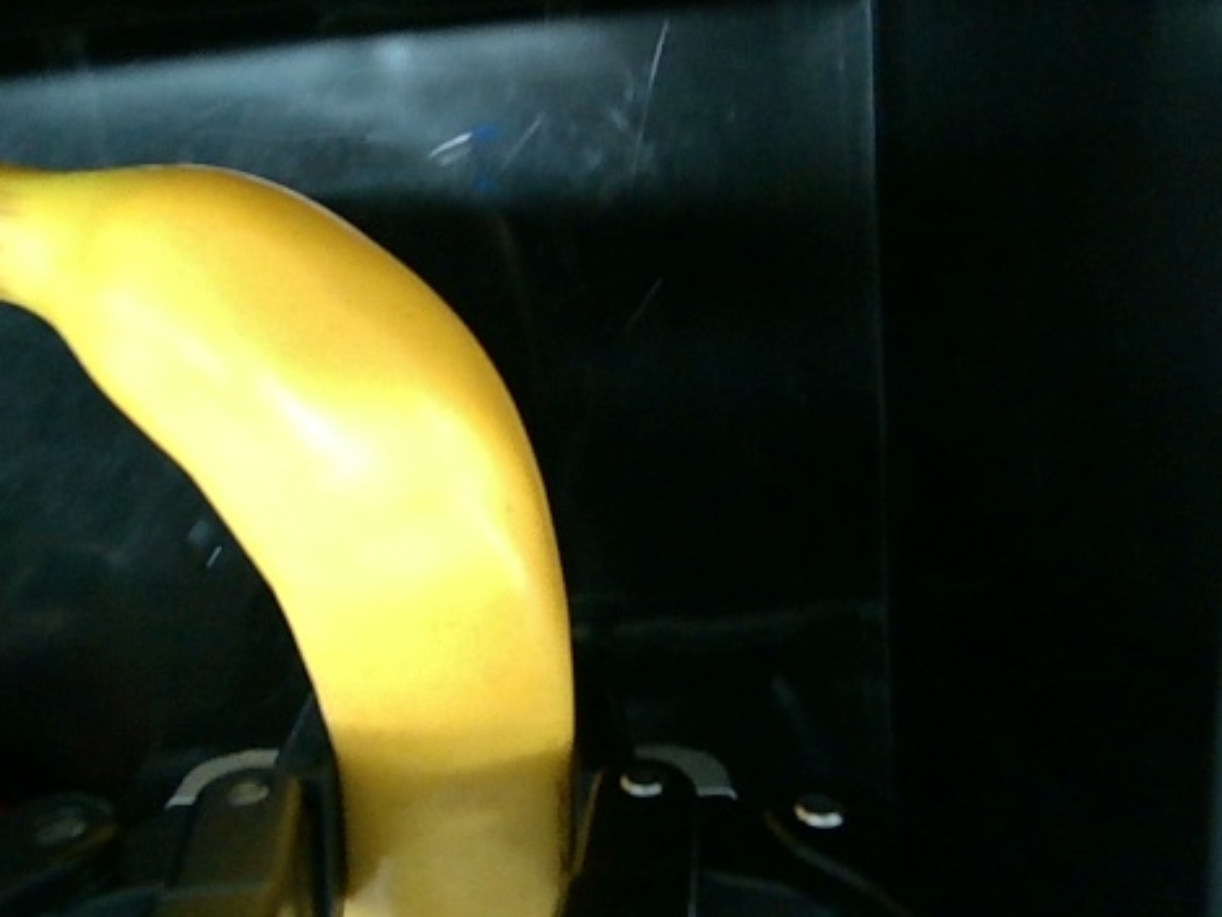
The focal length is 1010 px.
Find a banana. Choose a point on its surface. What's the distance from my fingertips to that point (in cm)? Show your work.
Where the fingertips would meet: pixel (471, 708), depth ≈ 16.4 cm
Banana: pixel (345, 420), depth ≈ 11.3 cm
Ahead = object depth - fingertip depth = 11.3 - 16.4 = -5.1 cm
Right of the fingertips ≈ -1.1 cm
Down from the fingertips ≈ -5.2 cm
Total distance = √(ahead² + right² + down²) = √((-5.1)² + (-1.1)² + (-5.2)²) = 7.4 cm
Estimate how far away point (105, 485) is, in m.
0.217
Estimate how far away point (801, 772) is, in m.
0.238
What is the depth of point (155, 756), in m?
0.233
